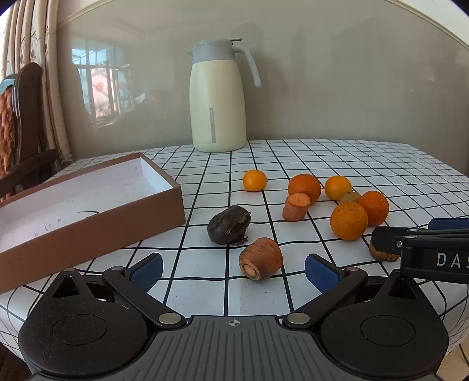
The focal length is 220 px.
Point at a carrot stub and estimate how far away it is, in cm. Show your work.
Pixel: (297, 202)
Endpoints: (292, 221), (300, 193)
Size in pixels = √((300 − 292)² + (221 − 193)²) = 29 px
Physical size ≈ 3.3 cm
Depth = focal length × physical size / size in pixels = 220 × 3.3 / 29 = 25.0 cm
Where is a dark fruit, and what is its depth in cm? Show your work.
Pixel: (227, 226)
Endpoints: (208, 224), (248, 224)
Size in pixels = 248 − 208 = 40 px
Physical size ≈ 3.8 cm
Depth = focal length × physical size / size in pixels = 220 × 3.8 / 40 = 20.9 cm
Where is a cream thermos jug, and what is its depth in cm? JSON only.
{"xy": [215, 86], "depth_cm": 42.6}
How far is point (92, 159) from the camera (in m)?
0.57
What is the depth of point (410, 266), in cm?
7.0
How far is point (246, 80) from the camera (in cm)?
53.4
